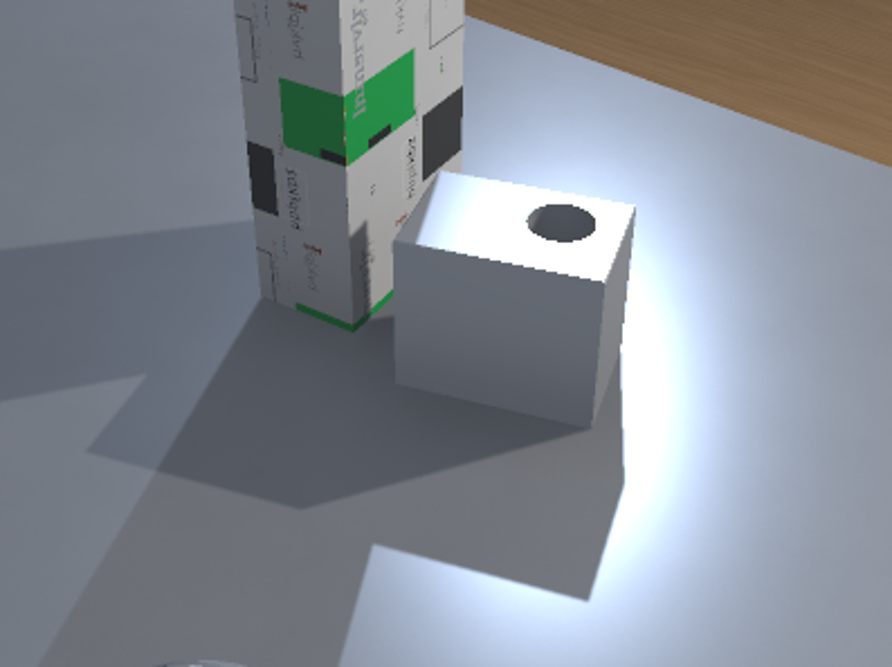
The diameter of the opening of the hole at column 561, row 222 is 2.1cm.
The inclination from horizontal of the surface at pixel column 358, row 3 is 90 degrees.
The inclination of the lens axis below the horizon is 39 degrees.
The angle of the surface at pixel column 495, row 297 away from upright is 0 degrees.
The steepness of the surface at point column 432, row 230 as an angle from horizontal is 0 degrees.
